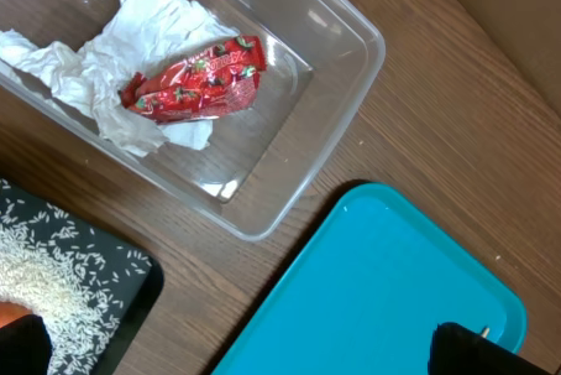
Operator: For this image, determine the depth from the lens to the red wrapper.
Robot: 30.8 centimetres.
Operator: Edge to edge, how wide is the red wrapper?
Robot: 4.8 centimetres.
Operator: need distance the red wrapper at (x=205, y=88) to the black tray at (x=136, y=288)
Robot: 19.1 centimetres.
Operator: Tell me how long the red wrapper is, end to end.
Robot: 11.2 centimetres.
